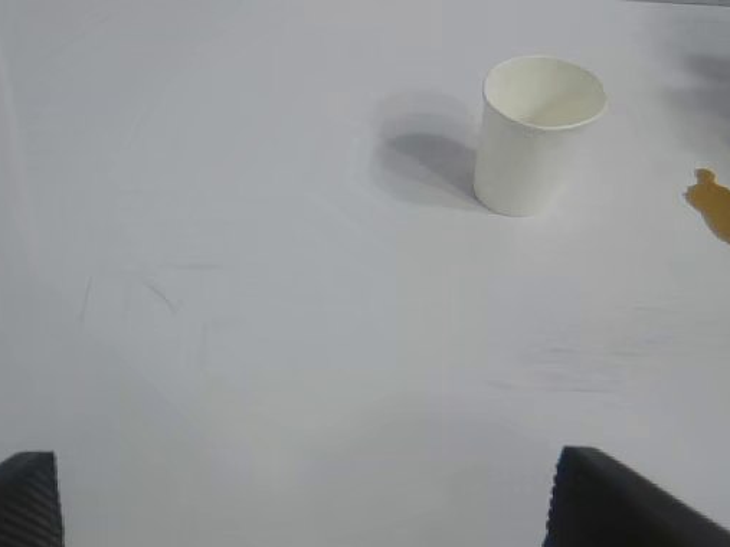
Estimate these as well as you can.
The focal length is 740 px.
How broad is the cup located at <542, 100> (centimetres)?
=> Maybe 6 centimetres.
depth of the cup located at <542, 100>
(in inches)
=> Roughly 20 inches.
